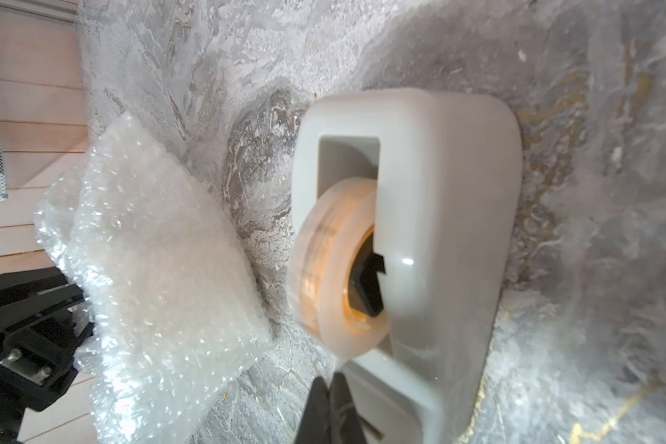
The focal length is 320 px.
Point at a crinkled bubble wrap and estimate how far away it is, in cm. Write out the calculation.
Pixel: (136, 232)
Edge pixels: (107, 129), (197, 426)
Apparent size = √((197 - 107)² + (426 - 129)²) = 310 px
Actual size ≈ 17.6 cm
Distance = focal length · actual size / apparent size = 320 · 17.6 / 310 = 18.2 cm
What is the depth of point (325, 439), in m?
0.07
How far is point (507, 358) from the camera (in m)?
0.11
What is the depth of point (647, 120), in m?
0.08
